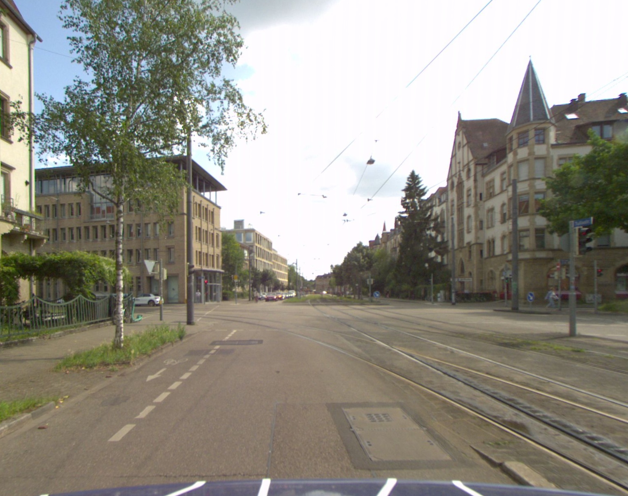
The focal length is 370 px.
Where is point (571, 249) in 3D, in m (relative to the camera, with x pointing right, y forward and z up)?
(7.63, 12.49, -0.16)

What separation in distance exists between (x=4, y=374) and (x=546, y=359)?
12628 millimetres

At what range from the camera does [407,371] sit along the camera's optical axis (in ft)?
27.7

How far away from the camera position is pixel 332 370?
28.0 feet

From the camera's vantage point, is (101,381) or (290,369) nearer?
(101,381)

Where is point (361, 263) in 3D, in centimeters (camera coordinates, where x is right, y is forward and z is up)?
(617, 5342, -248)

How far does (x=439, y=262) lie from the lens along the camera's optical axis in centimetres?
6685

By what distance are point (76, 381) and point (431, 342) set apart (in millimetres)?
11106

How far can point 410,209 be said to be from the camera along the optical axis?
61.3m

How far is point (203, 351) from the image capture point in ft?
32.9

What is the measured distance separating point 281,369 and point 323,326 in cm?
1120

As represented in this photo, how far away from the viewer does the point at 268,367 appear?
8.85 m

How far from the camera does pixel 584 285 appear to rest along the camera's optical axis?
40187 millimetres

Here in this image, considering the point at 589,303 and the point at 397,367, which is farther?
the point at 589,303

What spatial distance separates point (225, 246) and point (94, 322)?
4906cm

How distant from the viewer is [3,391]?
17.9 feet

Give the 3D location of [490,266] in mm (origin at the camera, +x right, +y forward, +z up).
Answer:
(20842, 48407, -2618)

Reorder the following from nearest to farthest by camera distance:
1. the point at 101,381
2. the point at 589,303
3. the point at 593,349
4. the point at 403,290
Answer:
1. the point at 101,381
2. the point at 593,349
3. the point at 589,303
4. the point at 403,290

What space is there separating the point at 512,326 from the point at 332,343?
436 inches

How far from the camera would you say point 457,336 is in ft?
50.2

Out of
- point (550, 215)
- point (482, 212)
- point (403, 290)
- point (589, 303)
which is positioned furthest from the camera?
point (403, 290)

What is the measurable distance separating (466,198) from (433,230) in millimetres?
9597
